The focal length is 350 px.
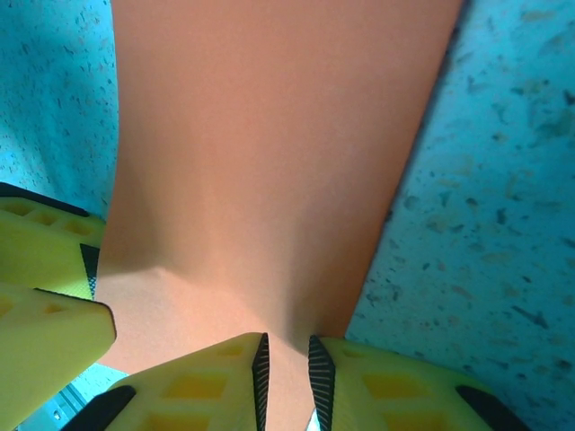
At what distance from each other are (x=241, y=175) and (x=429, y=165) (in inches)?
1.81

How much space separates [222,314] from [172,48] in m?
0.079

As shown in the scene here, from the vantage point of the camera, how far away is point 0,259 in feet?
0.415

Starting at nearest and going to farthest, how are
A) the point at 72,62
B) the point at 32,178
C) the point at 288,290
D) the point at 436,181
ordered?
the point at 436,181
the point at 288,290
the point at 72,62
the point at 32,178

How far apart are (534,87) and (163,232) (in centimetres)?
10.6

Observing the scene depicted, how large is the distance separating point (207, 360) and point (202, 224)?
43 mm

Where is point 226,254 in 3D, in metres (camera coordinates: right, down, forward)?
(-0.018, 0.010, 0.102)

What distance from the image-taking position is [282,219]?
85mm

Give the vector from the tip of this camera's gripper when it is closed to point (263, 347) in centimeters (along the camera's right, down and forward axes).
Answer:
(-0.7, -0.4, -0.8)

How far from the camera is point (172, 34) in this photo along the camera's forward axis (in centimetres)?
8.9

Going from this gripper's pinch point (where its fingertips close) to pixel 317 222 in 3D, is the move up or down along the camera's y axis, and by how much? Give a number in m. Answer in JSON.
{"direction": "up", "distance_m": 0.034}

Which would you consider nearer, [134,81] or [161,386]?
[161,386]

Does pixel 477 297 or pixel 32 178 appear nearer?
pixel 477 297

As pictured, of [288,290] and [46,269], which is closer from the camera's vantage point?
[288,290]

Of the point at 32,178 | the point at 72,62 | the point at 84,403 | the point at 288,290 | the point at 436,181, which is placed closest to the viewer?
the point at 436,181

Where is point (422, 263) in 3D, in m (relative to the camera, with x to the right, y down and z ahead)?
(0.025, 0.008, 0.067)

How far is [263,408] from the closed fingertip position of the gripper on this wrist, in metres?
0.018

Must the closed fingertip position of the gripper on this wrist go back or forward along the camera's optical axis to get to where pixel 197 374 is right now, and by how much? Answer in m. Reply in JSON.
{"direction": "back", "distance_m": 0.024}

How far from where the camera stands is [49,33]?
5.02 inches

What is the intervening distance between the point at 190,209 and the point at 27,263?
73 millimetres

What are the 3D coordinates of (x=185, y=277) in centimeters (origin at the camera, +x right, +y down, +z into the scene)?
(-3.5, 2.0, 12.0)

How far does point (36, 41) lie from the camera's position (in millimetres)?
136

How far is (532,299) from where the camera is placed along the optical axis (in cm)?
5.7

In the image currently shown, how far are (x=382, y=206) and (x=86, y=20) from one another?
11.1cm

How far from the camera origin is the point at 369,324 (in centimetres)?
7.9

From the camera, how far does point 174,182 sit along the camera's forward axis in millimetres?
106

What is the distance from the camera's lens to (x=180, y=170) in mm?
103
